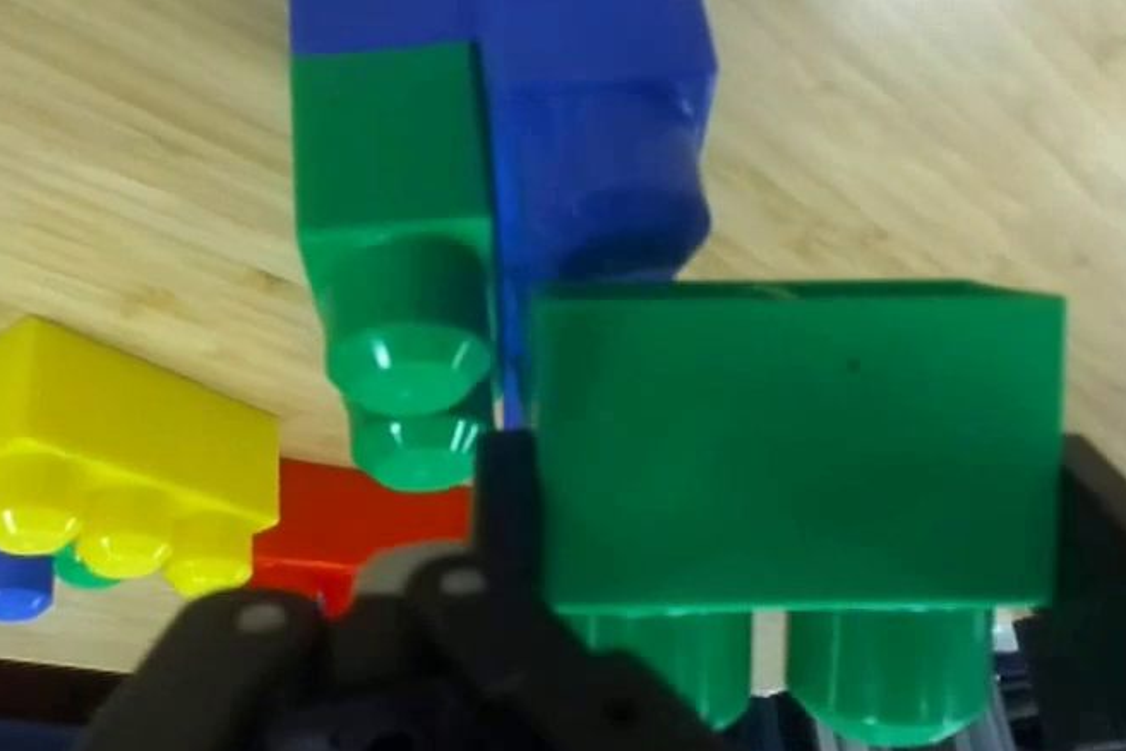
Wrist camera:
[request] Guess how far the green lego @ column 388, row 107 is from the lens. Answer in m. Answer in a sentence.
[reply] That's 0.208m.
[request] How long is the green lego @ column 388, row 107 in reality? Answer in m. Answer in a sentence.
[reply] It's about 0.078m long.
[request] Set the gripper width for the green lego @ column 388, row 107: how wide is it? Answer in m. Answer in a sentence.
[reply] It measures about 0.030m.
